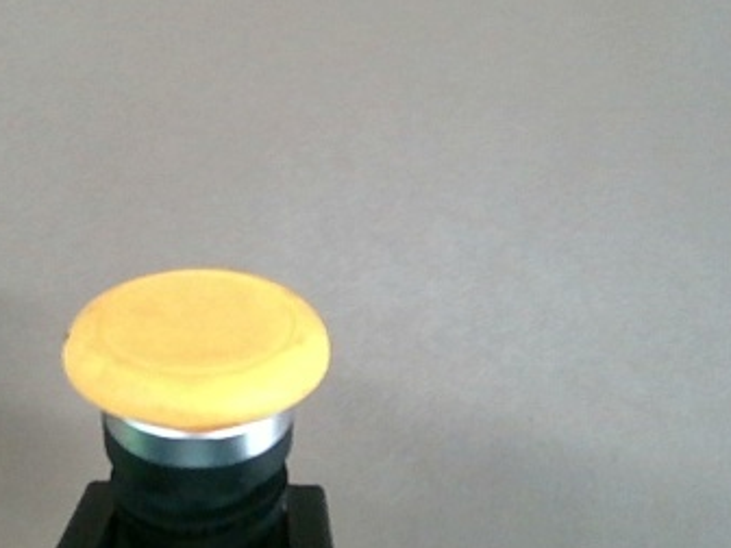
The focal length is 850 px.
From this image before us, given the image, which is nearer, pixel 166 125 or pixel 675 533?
pixel 166 125

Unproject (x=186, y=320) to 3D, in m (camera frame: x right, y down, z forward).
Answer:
(-0.028, 0.007, 0.127)

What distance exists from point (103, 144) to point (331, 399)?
11.4cm

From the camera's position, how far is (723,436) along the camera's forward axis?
34.0 centimetres

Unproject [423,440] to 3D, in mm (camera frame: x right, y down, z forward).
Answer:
(19, 58, 299)

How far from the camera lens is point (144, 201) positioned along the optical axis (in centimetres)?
26.8

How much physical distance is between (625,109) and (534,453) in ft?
0.43

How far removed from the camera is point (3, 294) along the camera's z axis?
253mm

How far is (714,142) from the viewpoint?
341 millimetres

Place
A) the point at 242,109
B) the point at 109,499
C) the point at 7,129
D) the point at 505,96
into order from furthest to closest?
1. the point at 505,96
2. the point at 242,109
3. the point at 7,129
4. the point at 109,499

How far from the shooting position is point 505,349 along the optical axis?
12.22 inches

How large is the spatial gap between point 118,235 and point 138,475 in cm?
15.6

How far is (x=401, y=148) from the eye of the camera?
29.8 cm

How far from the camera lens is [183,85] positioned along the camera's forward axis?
27.2 cm

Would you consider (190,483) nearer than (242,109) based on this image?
Yes

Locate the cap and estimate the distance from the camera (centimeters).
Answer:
(196, 349), 12.1 centimeters

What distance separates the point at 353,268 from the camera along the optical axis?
11.48 inches
